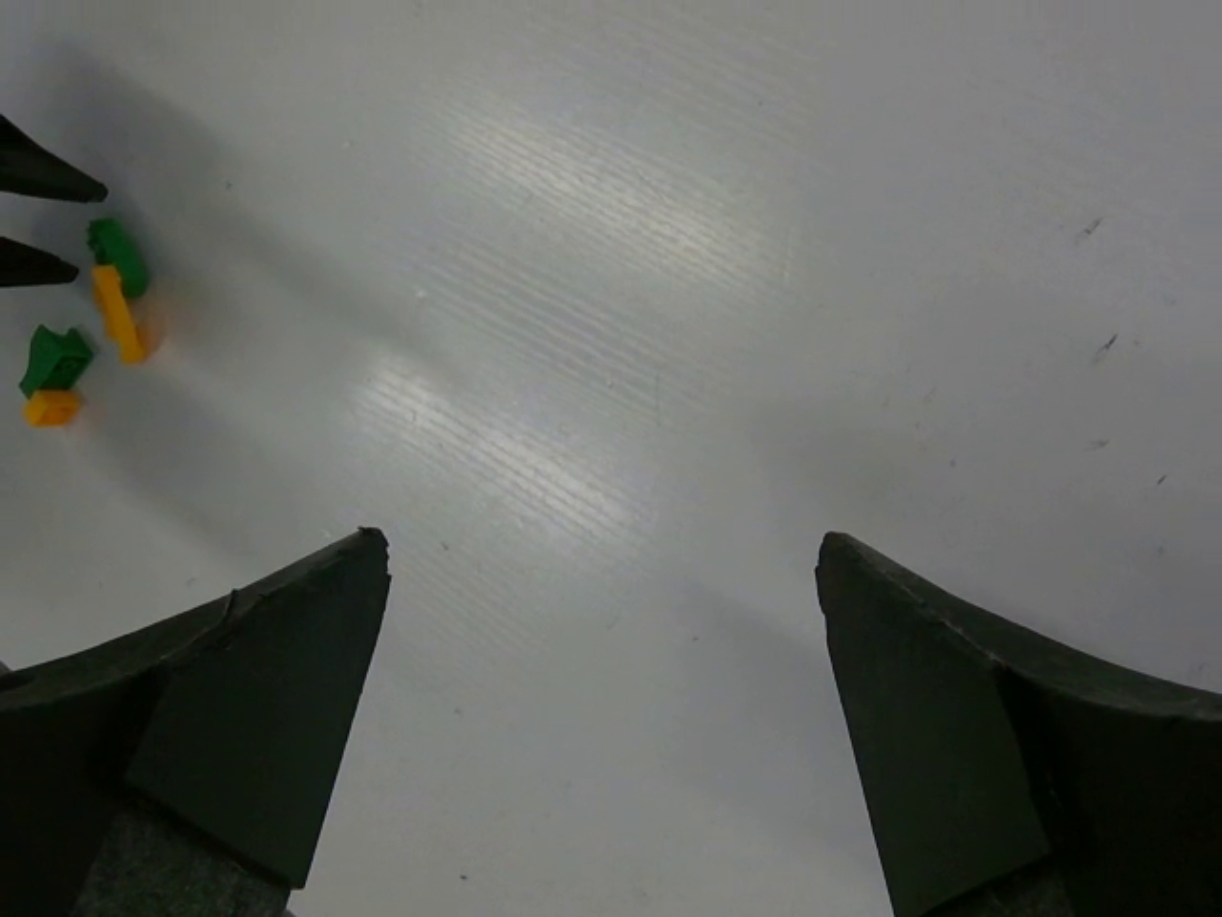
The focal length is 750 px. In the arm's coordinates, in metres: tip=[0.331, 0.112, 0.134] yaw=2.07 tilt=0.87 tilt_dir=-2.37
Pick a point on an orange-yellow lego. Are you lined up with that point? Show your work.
Orange-yellow lego: pixel (48, 409)
Spot straight below the gripper: (724, 490)
Gap right in the image ≈ -0.317 m
Gap up in the image ≈ 0.031 m
Image right, in the arm's axes = (cos(yaw), sin(yaw)) = (cos(2.07), sin(2.07)) = (-0.479, 0.878)
Image up, in the arm's axes = (-sin(yaw), cos(yaw)) = (-0.878, -0.479)
Move = gap right × image right + gap up × image up = -0.317 × (-0.479, 0.878) + 0.031 × (-0.878, -0.479) = (0.125, -0.293) m
Target = tip + move = (0.331, 0.112) + (0.125, -0.293) = (0.456, -0.181) m
Distance to move = √(0.125² + (-0.293)²) = 0.319 m
Lined up (within 0.02 m)? 0.319 ≥ 0.02, so no
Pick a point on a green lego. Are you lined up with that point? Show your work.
Green lego: pixel (62, 358)
Spot straight below the gripper: (724, 490)
Gap right in the image ≈ -0.306 m
Gap up in the image ≈ 0.054 m
Image right, in the arm's axes = (cos(yaw), sin(yaw)) = (cos(2.07), sin(2.07)) = (-0.479, 0.878)
Image up, in the arm's axes = (-sin(yaw), cos(yaw)) = (-0.878, -0.479)
Move = gap right × image right + gap up × image up = -0.306 × (-0.479, 0.878) + 0.054 × (-0.878, -0.479) = (0.099, -0.295) m
Target = tip + move = (0.331, 0.112) + (0.099, -0.295) = (0.430, -0.183) m
Distance to move = √(0.099² + (-0.295)²) = 0.311 m
Lined up (within 0.02 m)? 0.311 ≥ 0.02, so no
